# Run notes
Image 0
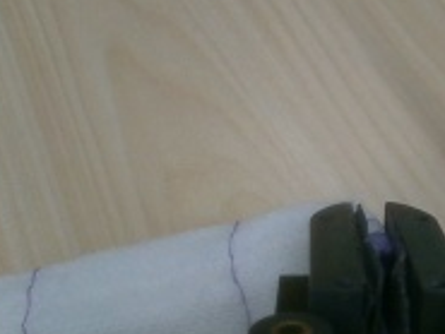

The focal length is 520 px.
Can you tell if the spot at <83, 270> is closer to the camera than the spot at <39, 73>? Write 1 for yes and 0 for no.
1
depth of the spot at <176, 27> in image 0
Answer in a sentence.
I'd estimate 0.200 metres.
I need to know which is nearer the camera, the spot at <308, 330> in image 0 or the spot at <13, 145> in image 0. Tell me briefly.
The spot at <308, 330> in image 0.
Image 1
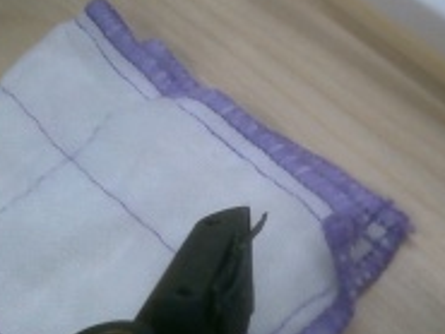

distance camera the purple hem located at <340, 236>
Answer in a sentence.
The purple hem located at <340, 236> sits about 0.131 metres away.
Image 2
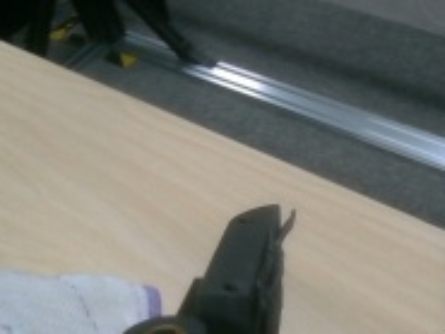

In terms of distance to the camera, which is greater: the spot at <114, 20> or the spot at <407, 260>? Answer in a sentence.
The spot at <114, 20> is further away.
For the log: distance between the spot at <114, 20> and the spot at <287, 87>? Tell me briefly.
Best guess: 0.563 metres.
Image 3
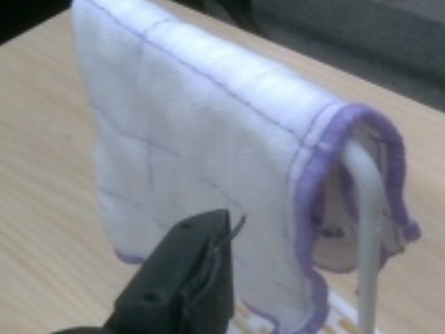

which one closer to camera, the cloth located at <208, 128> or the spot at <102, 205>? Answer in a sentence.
It looks like the cloth located at <208, 128> is nearer.
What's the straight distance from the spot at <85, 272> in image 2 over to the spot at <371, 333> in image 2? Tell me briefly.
0.196 metres
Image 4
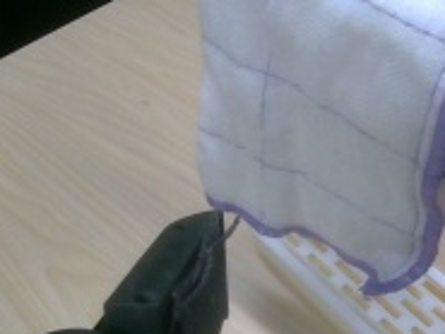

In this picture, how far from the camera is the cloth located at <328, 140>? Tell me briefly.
Around 0.206 metres.
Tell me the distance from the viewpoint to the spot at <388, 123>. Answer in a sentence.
That's 0.172 metres.
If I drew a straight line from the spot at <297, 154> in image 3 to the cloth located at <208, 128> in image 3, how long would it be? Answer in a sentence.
They're about 0.040 metres apart.
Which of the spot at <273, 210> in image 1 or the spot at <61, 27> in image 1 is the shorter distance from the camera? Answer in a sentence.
It's the spot at <273, 210> in image 1.
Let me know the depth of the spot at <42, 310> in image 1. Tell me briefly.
About 0.150 metres.
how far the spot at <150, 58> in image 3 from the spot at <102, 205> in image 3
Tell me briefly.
0.100 metres
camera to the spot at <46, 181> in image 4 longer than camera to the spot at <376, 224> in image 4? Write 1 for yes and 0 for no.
1
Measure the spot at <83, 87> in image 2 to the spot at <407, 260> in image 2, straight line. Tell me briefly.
About 0.329 metres.
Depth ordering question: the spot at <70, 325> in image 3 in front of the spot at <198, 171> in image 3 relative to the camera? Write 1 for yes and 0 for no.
0
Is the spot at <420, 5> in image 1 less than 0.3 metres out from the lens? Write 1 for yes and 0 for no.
1
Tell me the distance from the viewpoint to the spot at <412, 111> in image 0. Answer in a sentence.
It's roughly 0.167 metres from the lens.
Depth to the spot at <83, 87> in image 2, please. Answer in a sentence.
That's 0.505 metres.
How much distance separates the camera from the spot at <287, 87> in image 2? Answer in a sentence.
The depth is 1.404 metres.
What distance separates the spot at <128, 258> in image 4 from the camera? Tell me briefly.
0.372 metres, roughly.
